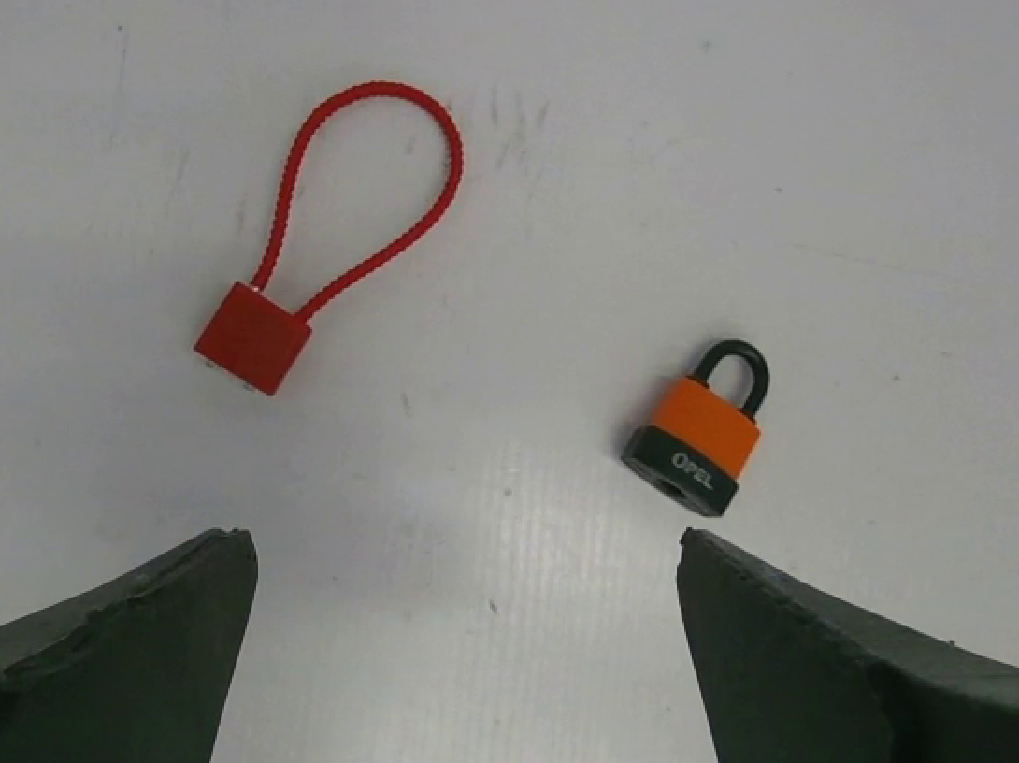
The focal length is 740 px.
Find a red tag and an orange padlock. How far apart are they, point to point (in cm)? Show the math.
Red tag: pixel (255, 337), depth ≈ 26.8 cm
Orange padlock: pixel (694, 447), depth ≈ 28.8 cm
Gap in the image plane ≈ 17.2 cm
Depth gap = 28.8 − 26.8 = 2.0 cm
Total distance = √(gap in the image plane² + depth gap²) = √(17.2² + 2.0²) = 17.3 cm
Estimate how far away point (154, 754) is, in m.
0.10
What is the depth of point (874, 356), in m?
0.33
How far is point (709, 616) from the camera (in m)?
0.13
